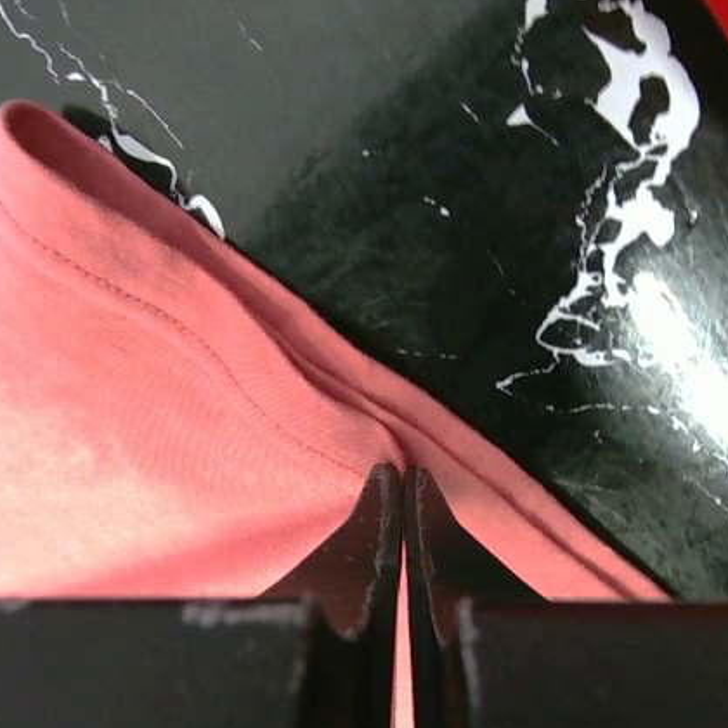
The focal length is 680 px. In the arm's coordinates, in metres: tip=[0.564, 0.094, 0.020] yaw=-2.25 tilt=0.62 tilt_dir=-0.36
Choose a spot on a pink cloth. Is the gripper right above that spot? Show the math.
Pink cloth: pixel (129, 418)
Going straight down, the gripper lands at: (409, 472)
Gap right in the picture ~ -0.062 m
Gap up in the picture ~ 0.013 m
Picture right, in the arm's axes = (cos(yaw), sin(yaw)) = (cos(-2.25), sin(-2.25)) = (-0.628, -0.778)
Picture up, in the arm's axes = (-sin(yaw), cos(yaw)) = (0.778, -0.628)
Move = gap right * picture right + gap up * picture up = -0.062 * (-0.628, -0.778) + 0.013 * (0.778, -0.628) = (0.049, 0.040) m
Goal = tip + move = (0.564, 0.094) + (0.049, 0.040) = (0.613, 0.134) m
Distance to move = sqrt(0.049**2 + 0.040**2) = 0.063 m
Lined up (within 0.02 m)? 0.063 >= 0.02, so no
